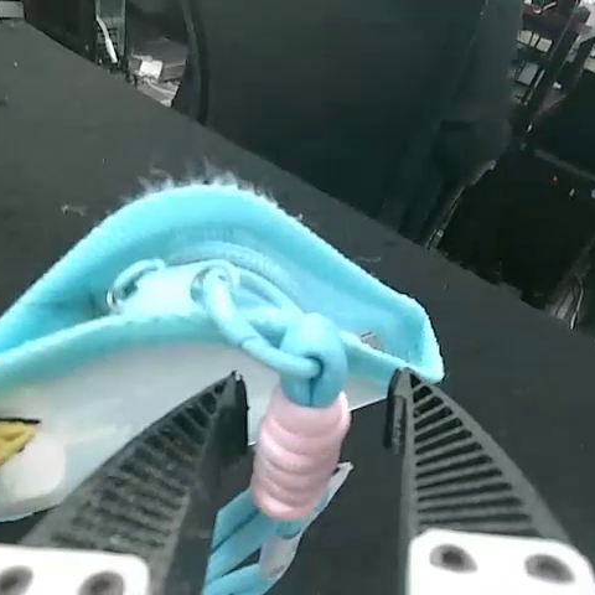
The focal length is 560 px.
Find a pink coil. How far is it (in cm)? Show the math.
Pixel: (299, 439)
Edge pixels: (257, 440), (336, 464)
Span in pixels = sqrt((336 - 257)^2 + (464 - 440)^2) = 83 px
Physical span: about 1.9 cm
Depth = focal length * physical span / span in pixels = 560 * 1.9 / 83 = 12.8 cm
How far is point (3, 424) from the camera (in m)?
0.14
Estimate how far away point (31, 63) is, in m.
0.54
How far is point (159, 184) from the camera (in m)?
0.45
